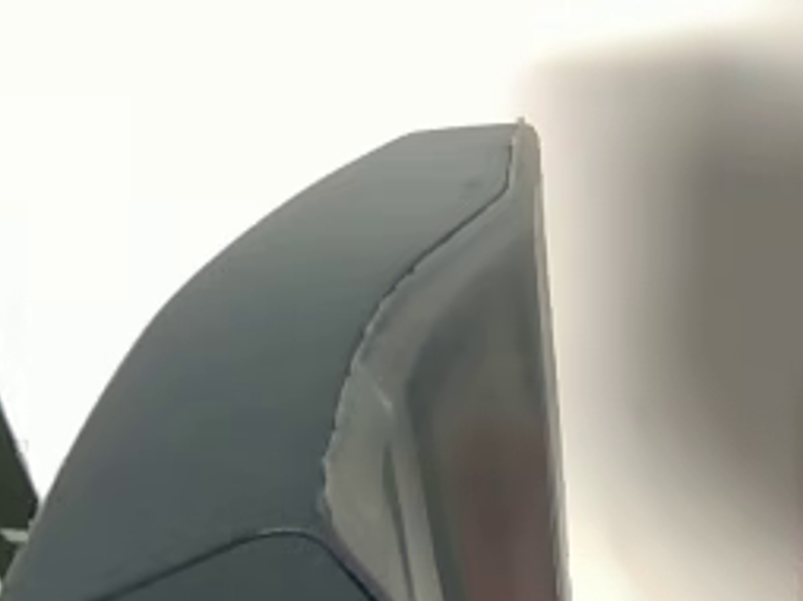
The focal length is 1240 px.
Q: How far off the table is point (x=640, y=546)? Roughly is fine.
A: It's 0.00 metres up.
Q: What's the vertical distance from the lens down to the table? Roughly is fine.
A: It's 0.19 metres up.
